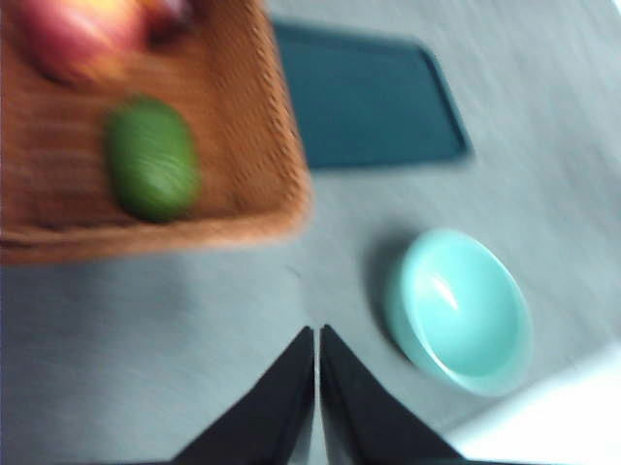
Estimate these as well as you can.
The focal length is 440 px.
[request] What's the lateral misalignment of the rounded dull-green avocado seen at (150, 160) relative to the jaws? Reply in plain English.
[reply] From here, 10 cm to the left.
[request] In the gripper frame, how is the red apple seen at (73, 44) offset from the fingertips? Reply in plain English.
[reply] Using the gripper's own axes, the move from the fingertips to the red apple seen at (73, 44) is 14 cm to the left, 8 cm up and 17 cm forward.
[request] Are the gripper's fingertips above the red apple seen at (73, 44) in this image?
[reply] No.
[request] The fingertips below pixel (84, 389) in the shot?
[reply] No.
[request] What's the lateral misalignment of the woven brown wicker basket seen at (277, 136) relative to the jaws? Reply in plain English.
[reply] From here, 3 cm to the left.
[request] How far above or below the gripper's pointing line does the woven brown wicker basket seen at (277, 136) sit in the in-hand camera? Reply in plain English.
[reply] A correction of 3 cm up.
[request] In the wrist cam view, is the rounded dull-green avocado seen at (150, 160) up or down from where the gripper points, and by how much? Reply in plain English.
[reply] The rounded dull-green avocado seen at (150, 160) is 2 cm up.
